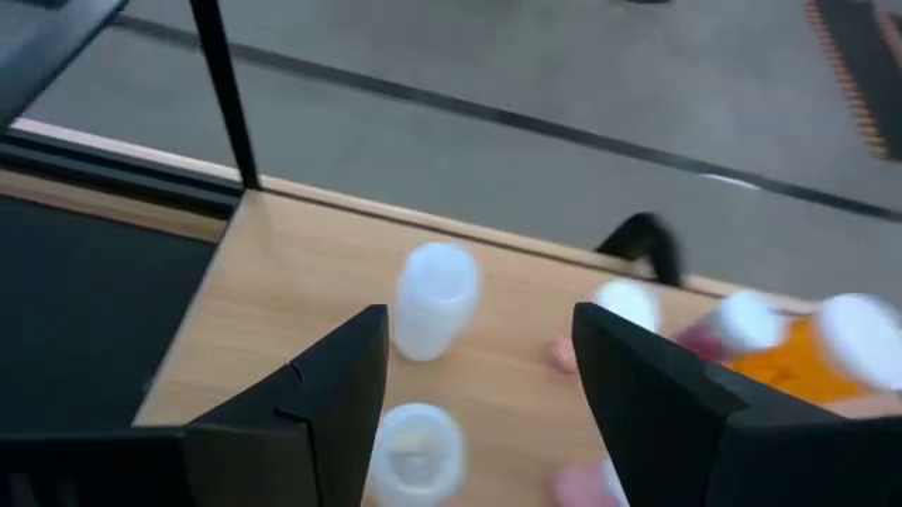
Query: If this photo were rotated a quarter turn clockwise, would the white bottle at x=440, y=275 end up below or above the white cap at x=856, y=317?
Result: above
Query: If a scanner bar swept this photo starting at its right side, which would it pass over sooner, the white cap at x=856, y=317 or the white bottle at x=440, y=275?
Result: the white cap
